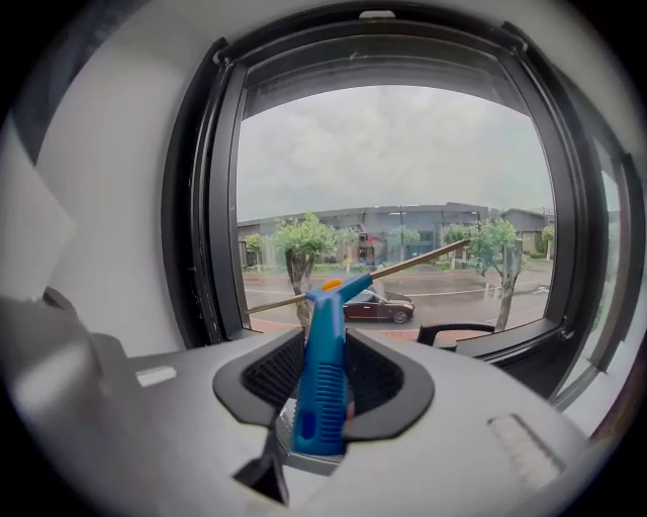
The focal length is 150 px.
What's the z-distance of the surface at [383, 347] from the camera? (Unit: cm)
6.7

Work out whether the surface at [239, 334] or the surface at [332, 339] is the more distant one.
surface at [239, 334]

If you measured from the camera, how much farther would the surface at [203, 325] be than the surface at [324, 330]? (Unit: cm)
13.7

For this image, determine the depth of the surface at [240, 330]. (Unit: cm)
30.7

What's the camera's distance to the surface at [234, 267]? (Unit: cm)
31.0

